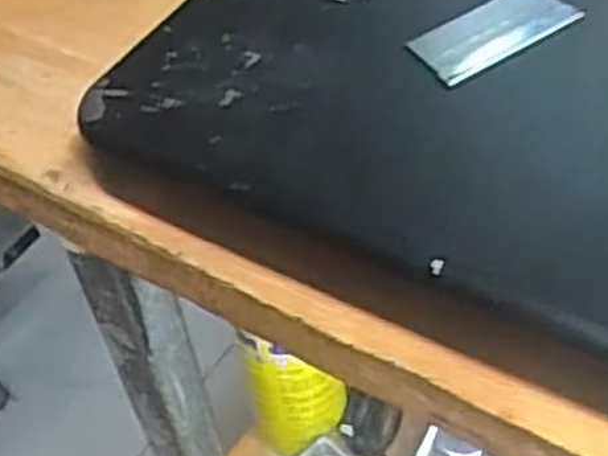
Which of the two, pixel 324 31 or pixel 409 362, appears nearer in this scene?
pixel 409 362

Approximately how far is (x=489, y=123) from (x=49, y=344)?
4.788 ft

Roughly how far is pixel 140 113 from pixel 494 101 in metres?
0.08

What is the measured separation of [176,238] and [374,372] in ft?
0.19

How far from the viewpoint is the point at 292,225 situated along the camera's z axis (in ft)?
0.66

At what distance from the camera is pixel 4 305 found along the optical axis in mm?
1583

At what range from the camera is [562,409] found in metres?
0.18

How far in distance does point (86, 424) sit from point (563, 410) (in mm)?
1467

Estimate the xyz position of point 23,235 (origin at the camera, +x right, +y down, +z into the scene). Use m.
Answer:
(-0.367, 0.011, 1.249)

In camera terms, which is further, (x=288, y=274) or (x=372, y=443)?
(x=372, y=443)

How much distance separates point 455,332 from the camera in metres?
0.19

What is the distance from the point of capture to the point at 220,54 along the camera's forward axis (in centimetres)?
23.0

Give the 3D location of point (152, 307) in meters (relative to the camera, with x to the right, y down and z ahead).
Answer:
(-0.069, 0.037, 0.433)

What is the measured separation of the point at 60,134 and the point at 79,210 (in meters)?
0.03

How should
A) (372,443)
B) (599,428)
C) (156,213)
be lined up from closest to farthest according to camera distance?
(599,428)
(156,213)
(372,443)

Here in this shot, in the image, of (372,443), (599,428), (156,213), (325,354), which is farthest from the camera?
(372,443)

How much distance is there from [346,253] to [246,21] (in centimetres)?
7.5

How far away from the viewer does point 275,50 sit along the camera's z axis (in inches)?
9.06

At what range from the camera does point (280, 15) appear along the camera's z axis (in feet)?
0.79

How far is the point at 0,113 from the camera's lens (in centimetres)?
26.0

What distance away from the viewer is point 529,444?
183mm

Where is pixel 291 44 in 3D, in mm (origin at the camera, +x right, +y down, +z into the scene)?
(-3, -44, 231)
